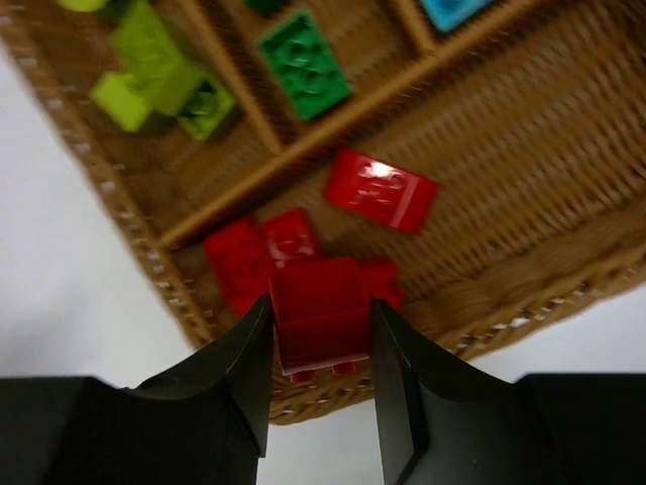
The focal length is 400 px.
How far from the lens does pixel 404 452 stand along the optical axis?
0.079 m

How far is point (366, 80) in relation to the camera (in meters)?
0.228

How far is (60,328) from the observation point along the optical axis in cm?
32.9

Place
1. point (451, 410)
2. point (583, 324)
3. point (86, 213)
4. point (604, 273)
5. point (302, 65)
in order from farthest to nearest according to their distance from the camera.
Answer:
point (86, 213) → point (583, 324) → point (302, 65) → point (604, 273) → point (451, 410)

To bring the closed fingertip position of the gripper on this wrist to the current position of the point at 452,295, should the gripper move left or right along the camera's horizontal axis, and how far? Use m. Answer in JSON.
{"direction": "right", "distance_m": 0.073}

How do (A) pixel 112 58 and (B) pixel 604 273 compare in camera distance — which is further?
(A) pixel 112 58

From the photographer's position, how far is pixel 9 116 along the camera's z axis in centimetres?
29.9

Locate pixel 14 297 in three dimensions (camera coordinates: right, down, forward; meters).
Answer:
(-0.268, 0.043, 0.334)

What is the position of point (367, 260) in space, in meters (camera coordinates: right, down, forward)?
(0.022, 0.007, 0.233)

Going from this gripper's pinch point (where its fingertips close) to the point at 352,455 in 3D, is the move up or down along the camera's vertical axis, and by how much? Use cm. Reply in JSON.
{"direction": "down", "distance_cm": 13.0}

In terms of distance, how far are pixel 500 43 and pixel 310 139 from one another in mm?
117

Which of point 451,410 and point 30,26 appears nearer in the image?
point 451,410

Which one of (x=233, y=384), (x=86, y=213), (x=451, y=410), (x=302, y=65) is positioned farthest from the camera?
(x=86, y=213)

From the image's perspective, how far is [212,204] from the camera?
20.7 cm

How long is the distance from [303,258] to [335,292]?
10.1cm

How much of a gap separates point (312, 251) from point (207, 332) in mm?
76

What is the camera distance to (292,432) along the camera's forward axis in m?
0.297

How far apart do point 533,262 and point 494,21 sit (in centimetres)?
12.0

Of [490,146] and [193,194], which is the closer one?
[490,146]

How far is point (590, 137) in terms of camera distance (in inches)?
8.24

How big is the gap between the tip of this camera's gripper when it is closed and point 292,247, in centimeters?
9.1

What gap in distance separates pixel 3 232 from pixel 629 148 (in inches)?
17.41

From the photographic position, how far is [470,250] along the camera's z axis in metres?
0.234

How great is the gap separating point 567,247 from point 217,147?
214 mm

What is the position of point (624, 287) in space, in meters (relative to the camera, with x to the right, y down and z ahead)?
(0.127, 0.017, 0.170)

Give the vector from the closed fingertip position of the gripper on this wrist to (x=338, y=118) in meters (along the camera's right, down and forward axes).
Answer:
(0.007, -0.081, 0.035)

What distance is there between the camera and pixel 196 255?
24.4 centimetres
